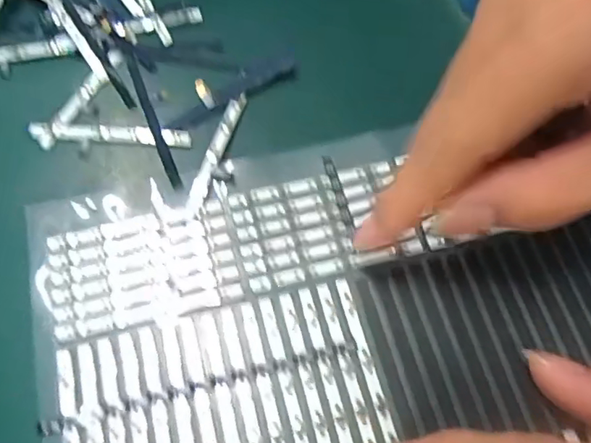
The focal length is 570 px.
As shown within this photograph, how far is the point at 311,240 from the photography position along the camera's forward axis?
0.20 metres

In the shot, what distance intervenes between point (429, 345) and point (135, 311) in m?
0.10

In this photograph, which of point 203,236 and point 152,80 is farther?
point 152,80

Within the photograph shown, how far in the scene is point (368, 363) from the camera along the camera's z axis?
7.15 inches

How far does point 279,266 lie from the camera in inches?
7.59

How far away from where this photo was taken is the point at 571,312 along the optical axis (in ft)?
0.63

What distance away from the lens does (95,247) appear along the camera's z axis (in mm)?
197

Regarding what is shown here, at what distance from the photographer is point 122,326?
0.18 metres

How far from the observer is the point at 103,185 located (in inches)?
8.18

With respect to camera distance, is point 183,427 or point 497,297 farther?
point 497,297

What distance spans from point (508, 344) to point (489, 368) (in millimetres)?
11

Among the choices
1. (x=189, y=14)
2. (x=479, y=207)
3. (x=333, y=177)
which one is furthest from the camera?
(x=189, y=14)

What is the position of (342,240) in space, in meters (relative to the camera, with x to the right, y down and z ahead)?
(0.016, 0.007, 0.198)

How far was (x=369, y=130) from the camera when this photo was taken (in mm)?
218

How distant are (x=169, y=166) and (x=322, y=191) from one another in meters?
0.06

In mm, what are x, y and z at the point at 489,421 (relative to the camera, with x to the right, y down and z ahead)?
(59, 61, 173)

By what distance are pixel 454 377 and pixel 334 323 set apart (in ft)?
0.14

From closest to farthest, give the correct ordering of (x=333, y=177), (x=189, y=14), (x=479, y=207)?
1. (x=479, y=207)
2. (x=333, y=177)
3. (x=189, y=14)

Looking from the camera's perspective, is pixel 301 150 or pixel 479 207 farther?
pixel 301 150

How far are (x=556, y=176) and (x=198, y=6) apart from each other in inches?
6.44

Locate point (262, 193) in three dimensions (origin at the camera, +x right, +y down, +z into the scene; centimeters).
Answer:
(-1.2, -1.0, 20.5)

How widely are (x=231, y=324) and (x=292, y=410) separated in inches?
1.31

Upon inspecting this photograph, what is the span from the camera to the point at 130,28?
0.24m
